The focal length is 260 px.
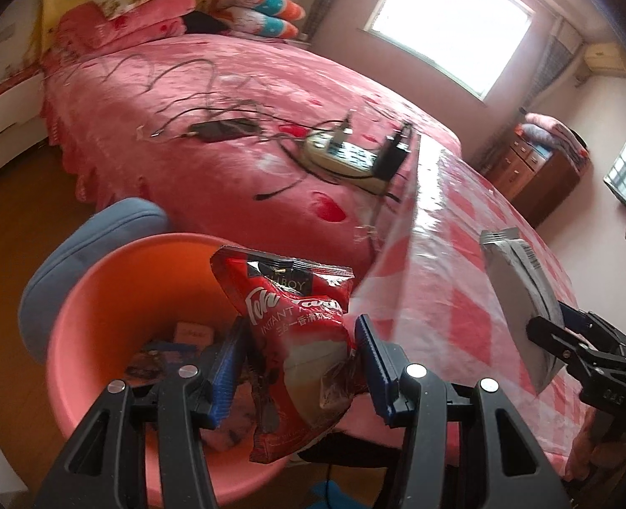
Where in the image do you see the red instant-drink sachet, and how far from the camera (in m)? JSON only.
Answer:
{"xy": [294, 340], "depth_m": 0.090}

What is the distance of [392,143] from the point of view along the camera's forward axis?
36.9 centimetres

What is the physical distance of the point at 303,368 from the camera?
87 mm

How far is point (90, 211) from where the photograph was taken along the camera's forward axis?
60.6cm

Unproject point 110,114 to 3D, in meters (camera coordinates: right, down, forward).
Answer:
(-0.433, -0.306, 0.363)

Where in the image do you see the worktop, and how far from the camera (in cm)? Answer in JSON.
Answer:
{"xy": [453, 285], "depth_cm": 19.6}

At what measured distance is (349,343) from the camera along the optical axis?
0.096m

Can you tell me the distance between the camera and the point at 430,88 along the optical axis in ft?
6.566

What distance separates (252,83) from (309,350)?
772 millimetres

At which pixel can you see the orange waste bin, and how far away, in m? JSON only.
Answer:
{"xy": [97, 302], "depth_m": 0.156}

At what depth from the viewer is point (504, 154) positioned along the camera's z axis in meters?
1.752

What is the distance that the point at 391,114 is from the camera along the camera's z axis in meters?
0.873

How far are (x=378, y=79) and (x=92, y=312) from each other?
2913 millimetres

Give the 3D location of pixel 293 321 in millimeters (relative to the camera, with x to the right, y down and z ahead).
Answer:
(-7, 25, 94)

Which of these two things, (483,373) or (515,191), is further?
(515,191)

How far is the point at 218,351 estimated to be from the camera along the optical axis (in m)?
0.084

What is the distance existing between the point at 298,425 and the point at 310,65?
142.7 centimetres

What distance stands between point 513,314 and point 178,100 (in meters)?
0.622

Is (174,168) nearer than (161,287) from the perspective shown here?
No

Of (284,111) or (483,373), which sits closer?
(483,373)
